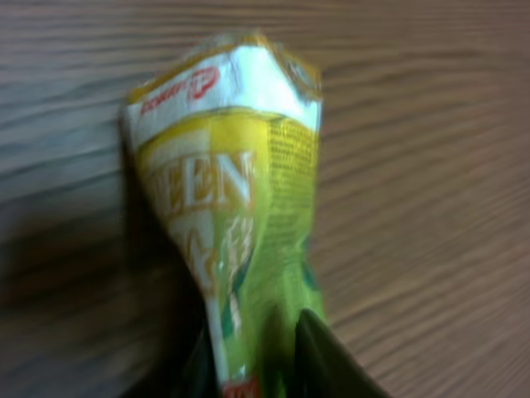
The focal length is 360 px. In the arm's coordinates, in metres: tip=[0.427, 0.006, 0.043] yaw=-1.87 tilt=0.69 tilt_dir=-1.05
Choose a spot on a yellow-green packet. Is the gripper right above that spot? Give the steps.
Yellow-green packet: pixel (230, 189)
Where the gripper would land: (253, 329)
Error right in the image ≈ -0.013 m
Error up in the image ≈ 0.036 m
Image right, in the arm's axes = (cos(yaw), sin(yaw)) = (cos(-1.87), sin(-1.87)) = (-0.295, -0.956)
Image up, in the arm's axes = (-sin(yaw), cos(yaw)) = (0.956, -0.295)
Move = error right · image right + error up · image up = -0.013 · (-0.295, -0.956) + 0.036 · (0.956, -0.295) = (0.038, 0.002) m
Target = tip + move = (0.427, 0.006) + (0.038, 0.002) = (0.465, 0.008) m
Length of the move = √(0.038² + 0.002²) = 0.038 m
Lined up (within 0.02 m)? 0.038 ≥ 0.02, so no
